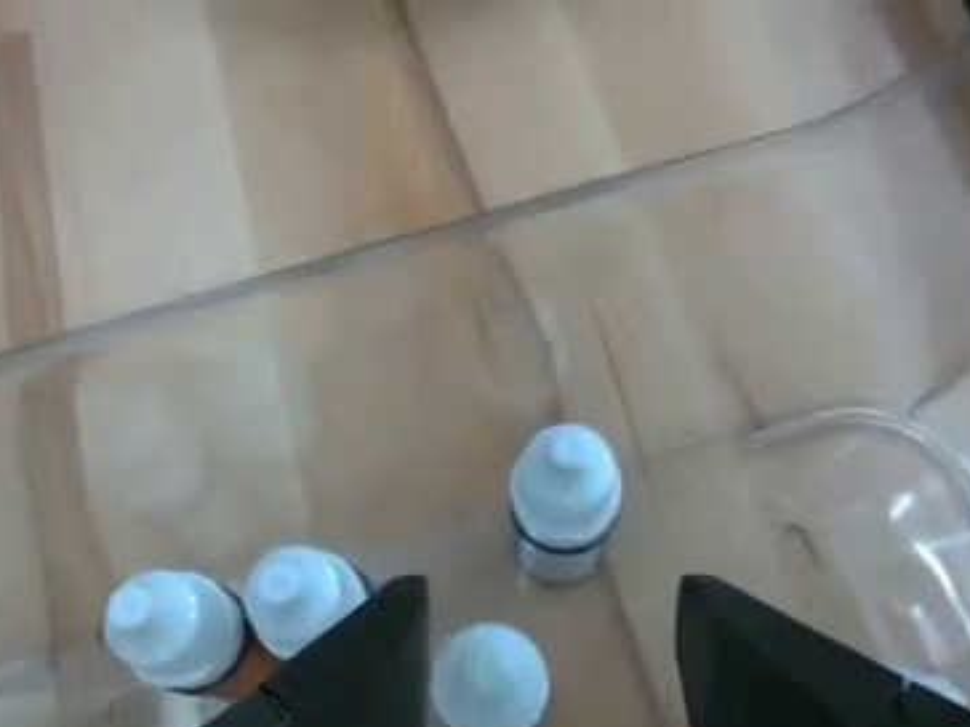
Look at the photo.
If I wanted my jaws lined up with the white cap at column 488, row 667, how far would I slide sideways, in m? 0.011 meters left
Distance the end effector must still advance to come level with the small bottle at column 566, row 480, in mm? 27 millimeters
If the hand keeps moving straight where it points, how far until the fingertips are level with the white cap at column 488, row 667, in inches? 0.5 inches
